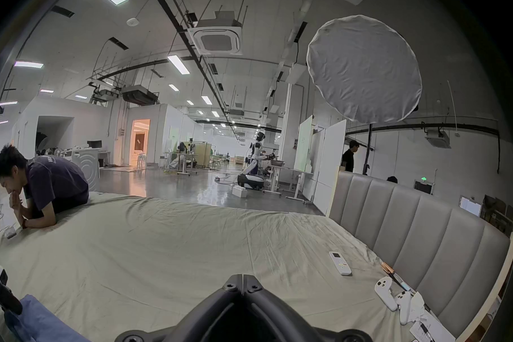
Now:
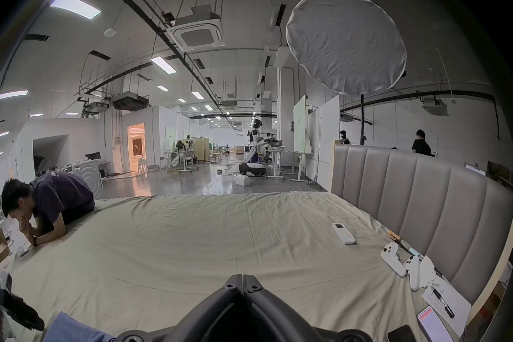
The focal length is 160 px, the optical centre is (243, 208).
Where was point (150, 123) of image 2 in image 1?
[155, 120]
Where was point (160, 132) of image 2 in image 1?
[164, 131]
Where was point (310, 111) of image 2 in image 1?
[315, 131]
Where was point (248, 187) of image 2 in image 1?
[244, 199]
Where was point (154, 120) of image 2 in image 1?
[160, 118]
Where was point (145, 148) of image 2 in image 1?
[147, 145]
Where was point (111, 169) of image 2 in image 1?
[110, 160]
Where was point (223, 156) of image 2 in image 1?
[223, 164]
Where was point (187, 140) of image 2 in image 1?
[189, 143]
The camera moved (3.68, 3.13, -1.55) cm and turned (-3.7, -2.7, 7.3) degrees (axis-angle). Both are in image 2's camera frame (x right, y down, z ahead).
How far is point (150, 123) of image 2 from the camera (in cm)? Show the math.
In image 1: (155, 120)
Lens distortion: too large to triangulate
Depth by eye ≈ 559.3 cm
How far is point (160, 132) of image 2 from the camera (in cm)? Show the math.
In image 1: (164, 131)
Lens distortion: too large to triangulate
Depth by eye ≈ 579.6 cm
